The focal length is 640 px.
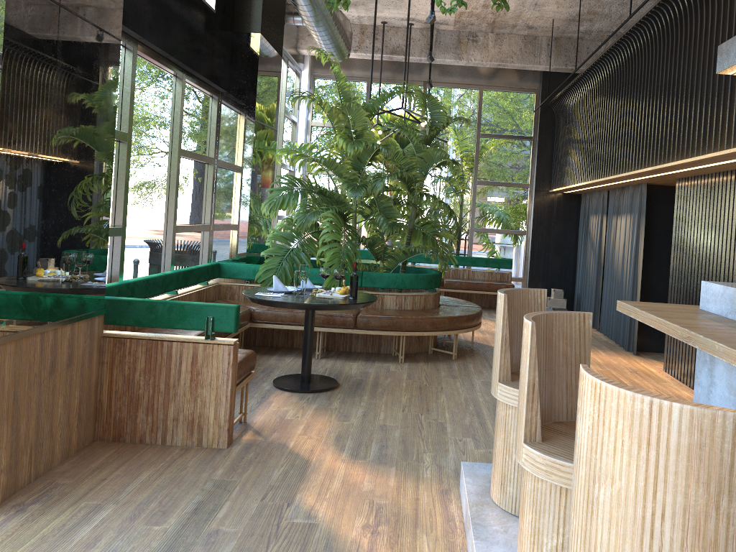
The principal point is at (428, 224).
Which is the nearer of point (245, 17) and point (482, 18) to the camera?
point (245, 17)

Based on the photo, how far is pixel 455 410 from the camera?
4826mm

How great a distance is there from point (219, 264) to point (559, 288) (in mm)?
6095

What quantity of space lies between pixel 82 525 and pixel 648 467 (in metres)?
2.62

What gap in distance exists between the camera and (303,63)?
35.1ft

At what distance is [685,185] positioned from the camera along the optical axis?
6.46m

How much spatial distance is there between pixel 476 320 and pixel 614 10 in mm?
4821

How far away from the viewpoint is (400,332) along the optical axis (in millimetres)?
6219

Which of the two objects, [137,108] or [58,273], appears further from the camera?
[137,108]

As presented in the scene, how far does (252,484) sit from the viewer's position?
3308 mm

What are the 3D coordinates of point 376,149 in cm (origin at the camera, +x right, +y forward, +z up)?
(-57, 702, 83)

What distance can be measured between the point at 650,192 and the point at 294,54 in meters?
5.74

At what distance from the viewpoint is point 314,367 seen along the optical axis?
5881mm

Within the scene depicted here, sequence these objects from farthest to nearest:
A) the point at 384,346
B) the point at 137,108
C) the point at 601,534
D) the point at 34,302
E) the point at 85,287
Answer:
the point at 384,346 → the point at 137,108 → the point at 85,287 → the point at 34,302 → the point at 601,534

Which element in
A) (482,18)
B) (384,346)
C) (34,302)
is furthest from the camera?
(482,18)

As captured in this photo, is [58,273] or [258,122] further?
[258,122]

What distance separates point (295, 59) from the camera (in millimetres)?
10018

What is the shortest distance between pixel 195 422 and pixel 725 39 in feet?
14.7

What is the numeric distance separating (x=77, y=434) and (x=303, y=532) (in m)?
1.59

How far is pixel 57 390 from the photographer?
3345 millimetres

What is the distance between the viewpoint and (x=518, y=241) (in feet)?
36.2

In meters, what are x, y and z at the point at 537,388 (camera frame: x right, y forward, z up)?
(0.36, 2.12, -0.54)

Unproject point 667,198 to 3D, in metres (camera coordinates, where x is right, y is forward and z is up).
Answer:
(2.88, 7.71, 0.32)
